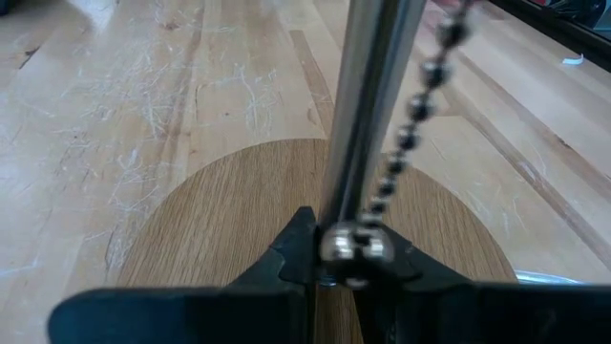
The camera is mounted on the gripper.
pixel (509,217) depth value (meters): 0.173
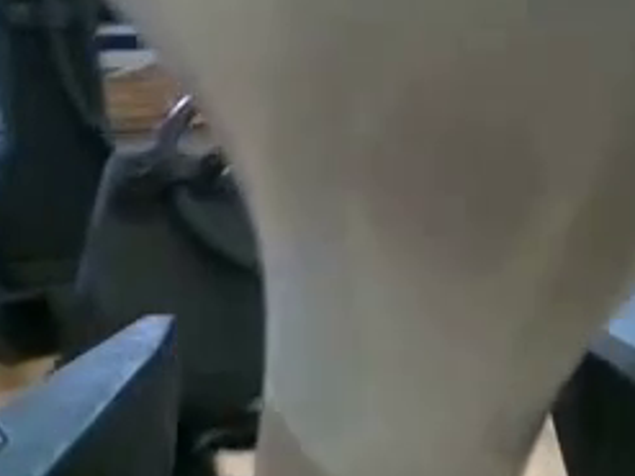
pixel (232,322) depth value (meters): 0.209
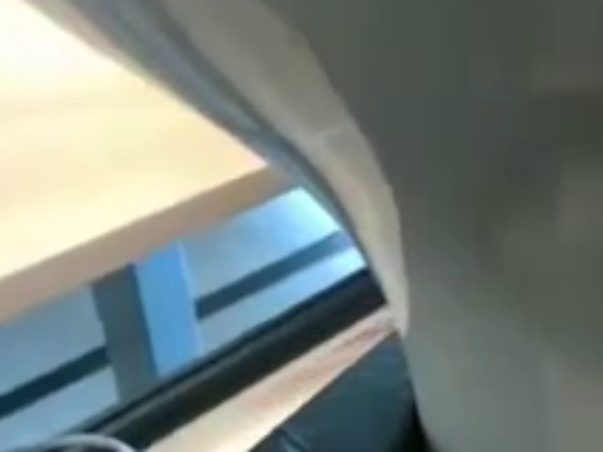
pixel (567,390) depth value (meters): 0.065
